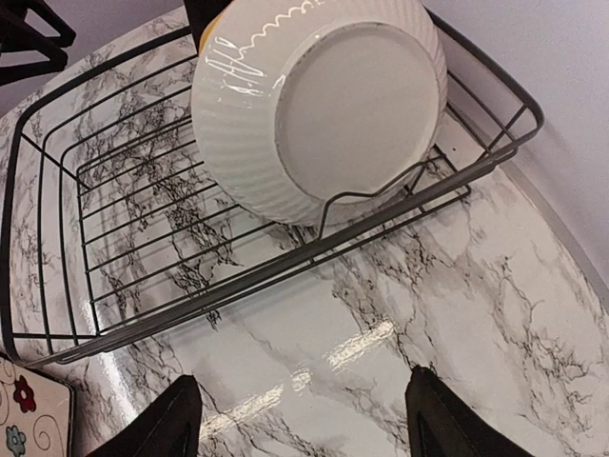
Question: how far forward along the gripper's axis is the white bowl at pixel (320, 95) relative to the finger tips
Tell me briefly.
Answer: I'd say 12.5 centimetres.

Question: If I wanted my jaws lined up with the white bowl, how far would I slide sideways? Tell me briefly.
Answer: 1.1 centimetres to the right, more or less.

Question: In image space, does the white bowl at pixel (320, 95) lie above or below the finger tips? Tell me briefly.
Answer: The white bowl at pixel (320, 95) appears above the finger tips in the picture.

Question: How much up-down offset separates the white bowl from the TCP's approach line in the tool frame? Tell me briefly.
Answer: Offset is 7.6 centimetres up.

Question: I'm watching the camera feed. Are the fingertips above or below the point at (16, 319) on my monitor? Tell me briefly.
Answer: In the frame, the fingertips are below the point at (16, 319).

